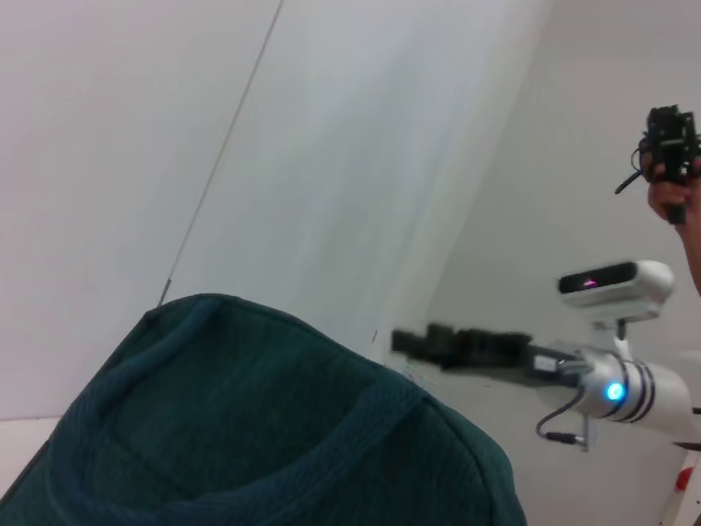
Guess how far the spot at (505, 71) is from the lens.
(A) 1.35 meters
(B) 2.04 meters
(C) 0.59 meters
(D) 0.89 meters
(A) 1.35 meters
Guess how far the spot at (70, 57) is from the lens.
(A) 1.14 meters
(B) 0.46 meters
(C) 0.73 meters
(B) 0.46 meters
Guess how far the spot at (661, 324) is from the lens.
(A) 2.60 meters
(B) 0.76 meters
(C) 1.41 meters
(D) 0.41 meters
(C) 1.41 meters
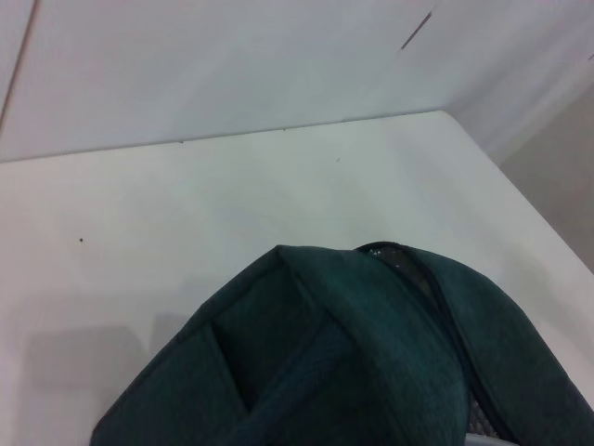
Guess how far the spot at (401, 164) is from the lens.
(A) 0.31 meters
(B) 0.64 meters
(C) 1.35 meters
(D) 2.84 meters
(B) 0.64 meters
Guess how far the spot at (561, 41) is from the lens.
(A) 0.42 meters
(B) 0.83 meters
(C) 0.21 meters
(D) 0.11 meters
(B) 0.83 meters
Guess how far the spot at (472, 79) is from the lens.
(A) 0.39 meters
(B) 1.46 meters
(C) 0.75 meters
(C) 0.75 meters
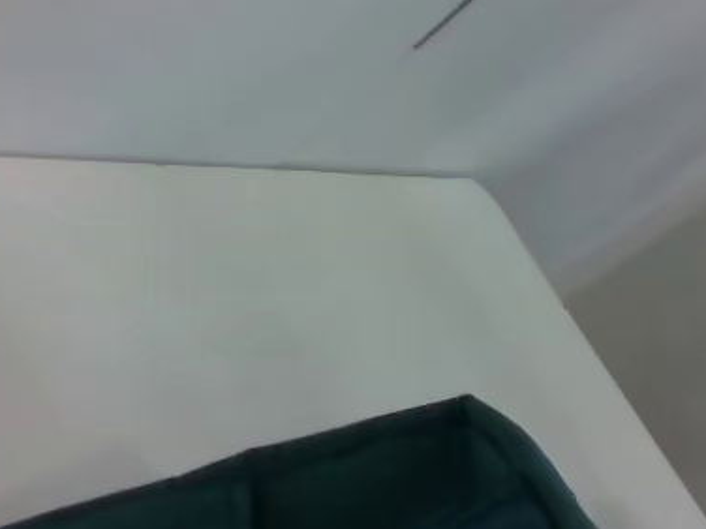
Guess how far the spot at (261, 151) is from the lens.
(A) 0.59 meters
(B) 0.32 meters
(A) 0.59 meters
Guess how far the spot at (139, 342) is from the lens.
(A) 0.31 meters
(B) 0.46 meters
(B) 0.46 meters
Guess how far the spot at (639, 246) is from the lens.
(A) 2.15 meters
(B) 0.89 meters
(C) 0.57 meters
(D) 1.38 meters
(D) 1.38 meters
